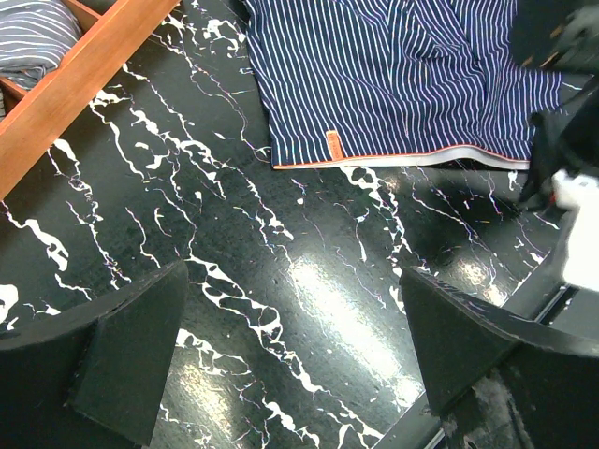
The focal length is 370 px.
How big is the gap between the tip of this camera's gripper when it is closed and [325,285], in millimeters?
175

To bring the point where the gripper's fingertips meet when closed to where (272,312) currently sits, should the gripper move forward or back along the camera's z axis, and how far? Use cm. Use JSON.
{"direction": "forward", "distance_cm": 15.9}

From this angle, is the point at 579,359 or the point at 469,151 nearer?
the point at 579,359

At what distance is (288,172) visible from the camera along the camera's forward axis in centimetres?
33.7

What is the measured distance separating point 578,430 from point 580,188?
0.22m

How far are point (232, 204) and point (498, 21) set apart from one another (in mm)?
356

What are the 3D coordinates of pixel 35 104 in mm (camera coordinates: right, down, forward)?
(-202, -94, 274)

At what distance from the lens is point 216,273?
0.31m

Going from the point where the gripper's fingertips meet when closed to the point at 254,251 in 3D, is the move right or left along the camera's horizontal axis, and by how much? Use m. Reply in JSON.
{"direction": "left", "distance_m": 0.039}

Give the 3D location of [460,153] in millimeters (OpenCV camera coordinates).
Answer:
(156, -73, 356)

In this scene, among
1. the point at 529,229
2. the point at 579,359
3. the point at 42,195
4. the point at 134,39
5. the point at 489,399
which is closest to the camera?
the point at 579,359

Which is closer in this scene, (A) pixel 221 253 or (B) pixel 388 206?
(A) pixel 221 253

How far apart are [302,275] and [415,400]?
0.14 meters

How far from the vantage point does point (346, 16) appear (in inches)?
14.60

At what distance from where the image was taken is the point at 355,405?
0.991ft

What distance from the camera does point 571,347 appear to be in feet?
0.23

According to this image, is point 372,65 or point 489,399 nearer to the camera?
point 489,399

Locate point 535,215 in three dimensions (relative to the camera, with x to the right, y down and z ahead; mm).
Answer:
(236, -12, 364)

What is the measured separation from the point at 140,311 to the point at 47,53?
27.0 cm

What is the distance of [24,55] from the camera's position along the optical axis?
0.27 meters

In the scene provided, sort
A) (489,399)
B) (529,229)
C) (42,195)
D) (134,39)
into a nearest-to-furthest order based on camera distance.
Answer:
(489,399) < (42,195) < (134,39) < (529,229)

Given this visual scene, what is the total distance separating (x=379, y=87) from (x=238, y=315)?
25.8 centimetres

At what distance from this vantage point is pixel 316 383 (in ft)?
0.99

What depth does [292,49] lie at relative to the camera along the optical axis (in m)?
0.36

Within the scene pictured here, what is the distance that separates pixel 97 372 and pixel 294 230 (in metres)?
0.25

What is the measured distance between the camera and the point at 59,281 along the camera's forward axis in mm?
290

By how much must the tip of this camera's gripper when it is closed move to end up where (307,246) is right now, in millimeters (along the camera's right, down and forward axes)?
(8, -3, 175)
